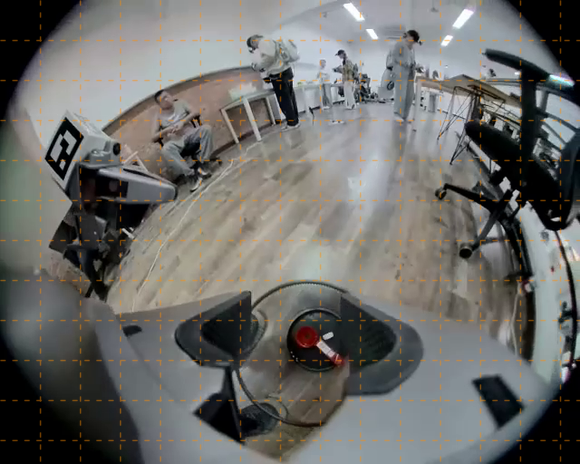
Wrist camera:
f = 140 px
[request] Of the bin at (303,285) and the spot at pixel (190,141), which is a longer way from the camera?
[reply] the spot at pixel (190,141)
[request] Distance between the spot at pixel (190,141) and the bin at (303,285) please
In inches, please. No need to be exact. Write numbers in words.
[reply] seventy-three inches
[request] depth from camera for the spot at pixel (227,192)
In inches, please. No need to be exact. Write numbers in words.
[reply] forty-one inches
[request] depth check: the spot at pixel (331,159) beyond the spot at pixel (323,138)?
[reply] no
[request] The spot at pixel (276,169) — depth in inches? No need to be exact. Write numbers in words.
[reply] forty-three inches
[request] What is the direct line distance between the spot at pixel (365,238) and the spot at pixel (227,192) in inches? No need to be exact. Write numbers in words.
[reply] forty-one inches
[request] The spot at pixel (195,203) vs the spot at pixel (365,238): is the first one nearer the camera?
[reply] no
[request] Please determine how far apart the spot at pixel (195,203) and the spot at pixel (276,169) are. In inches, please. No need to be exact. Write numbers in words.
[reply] thirty-two inches
